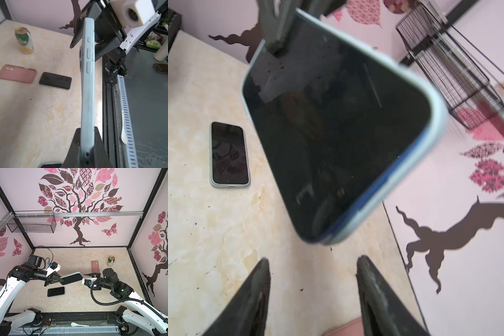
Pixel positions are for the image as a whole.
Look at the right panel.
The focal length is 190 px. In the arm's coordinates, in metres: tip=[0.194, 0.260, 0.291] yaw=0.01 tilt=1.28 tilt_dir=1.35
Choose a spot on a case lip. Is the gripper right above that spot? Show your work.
Case lip: pixel (432, 115)
Where the gripper would land: (192, 315)
Gap right in the image ≈ -0.018 m (measured in the arm's xy plane; from this camera angle, the point appears right of the landing spot)
Gap up in the image ≈ 0.019 m
Image right, in the arm's axes = (cos(yaw), sin(yaw)) = (cos(0.01), sin(0.01)) = (1.000, 0.010)
Image up, in the arm's axes = (-sin(yaw), cos(yaw)) = (-0.010, 1.000)
Move = gap right * image right + gap up * image up = -0.018 * (1.000, 0.010) + 0.019 * (-0.010, 1.000) = (-0.018, 0.019) m
New position = tip + move = (0.194, 0.260) + (-0.018, 0.019) = (0.176, 0.279) m
Length of the move = sqrt((-0.018)^2 + 0.019^2) = 0.026 m
Lined up (within 0.02 m)? 0.026 >= 0.02, so no
